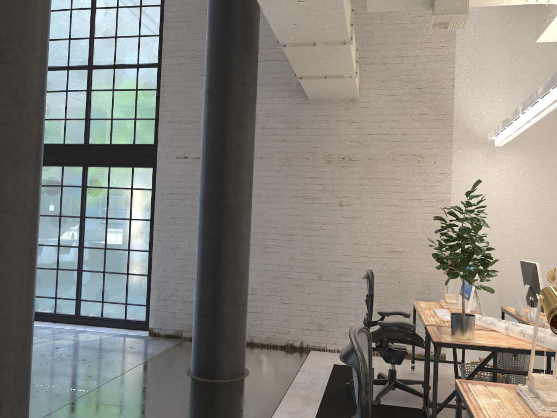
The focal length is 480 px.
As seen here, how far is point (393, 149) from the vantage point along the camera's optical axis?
18.4 feet

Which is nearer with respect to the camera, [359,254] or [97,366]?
[97,366]

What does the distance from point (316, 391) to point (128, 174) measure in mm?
3995

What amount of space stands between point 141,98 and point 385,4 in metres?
4.12

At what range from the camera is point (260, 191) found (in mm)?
5926

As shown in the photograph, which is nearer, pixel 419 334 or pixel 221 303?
pixel 221 303

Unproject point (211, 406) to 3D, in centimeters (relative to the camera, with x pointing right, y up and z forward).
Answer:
(-53, -151, 383)

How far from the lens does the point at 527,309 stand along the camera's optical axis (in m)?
4.69

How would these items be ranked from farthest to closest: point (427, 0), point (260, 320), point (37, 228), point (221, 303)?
point (260, 320) → point (221, 303) → point (427, 0) → point (37, 228)

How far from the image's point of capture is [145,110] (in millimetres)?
6632

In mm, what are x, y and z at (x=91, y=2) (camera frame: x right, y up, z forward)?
(-2667, 3044, 6865)

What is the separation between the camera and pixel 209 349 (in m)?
4.51

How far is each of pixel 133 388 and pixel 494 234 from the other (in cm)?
405

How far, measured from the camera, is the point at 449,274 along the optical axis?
3206 mm

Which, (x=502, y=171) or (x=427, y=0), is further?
(x=502, y=171)

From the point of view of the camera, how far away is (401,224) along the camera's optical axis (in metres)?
5.57

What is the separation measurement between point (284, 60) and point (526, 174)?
10.2ft

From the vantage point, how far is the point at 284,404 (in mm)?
3939

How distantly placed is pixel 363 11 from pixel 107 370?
4862 millimetres

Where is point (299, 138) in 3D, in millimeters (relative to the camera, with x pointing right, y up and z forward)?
(254, 945, 5853)

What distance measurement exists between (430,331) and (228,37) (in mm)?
3168

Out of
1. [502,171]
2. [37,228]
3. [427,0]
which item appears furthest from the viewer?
[502,171]

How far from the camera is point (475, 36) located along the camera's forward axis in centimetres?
547
